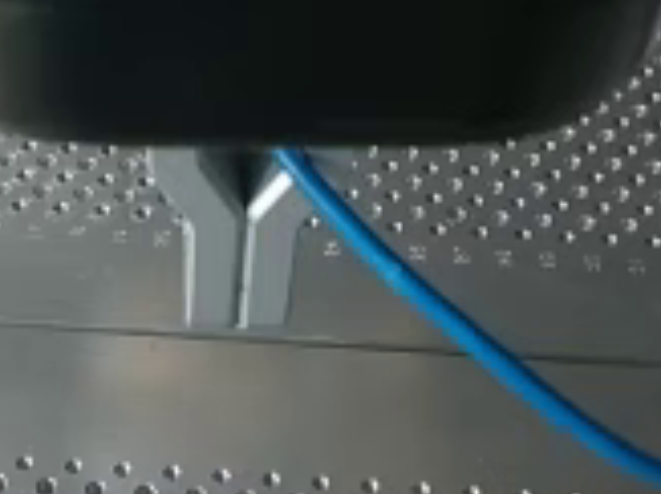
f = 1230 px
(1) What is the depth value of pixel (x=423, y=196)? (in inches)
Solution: 24.1
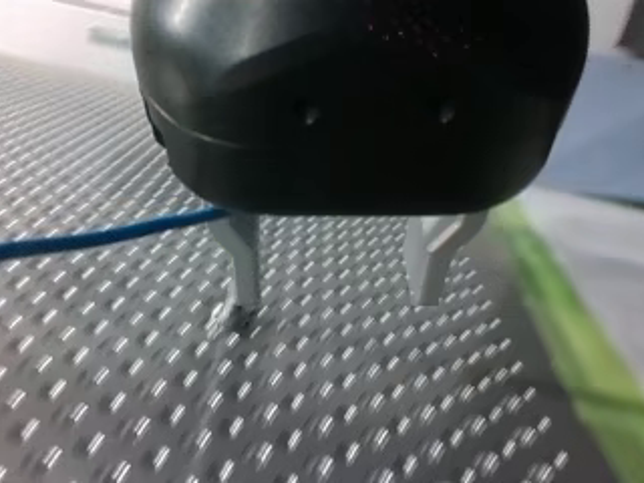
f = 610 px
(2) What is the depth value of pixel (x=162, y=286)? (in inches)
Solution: 10.9
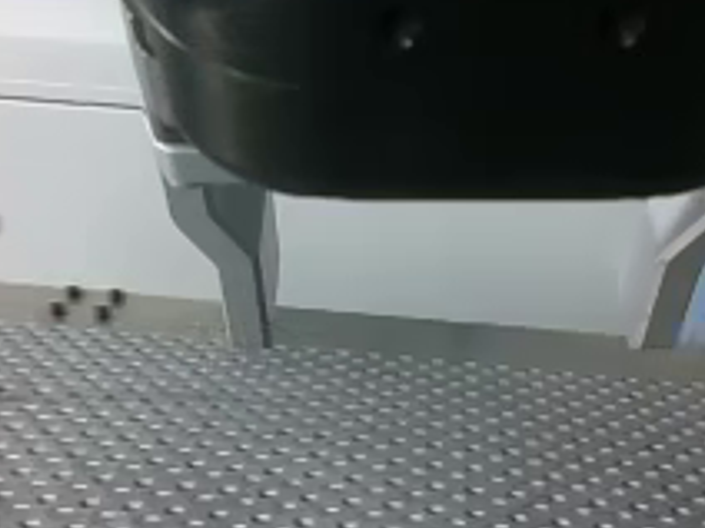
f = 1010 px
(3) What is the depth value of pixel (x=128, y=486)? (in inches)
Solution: 19.1
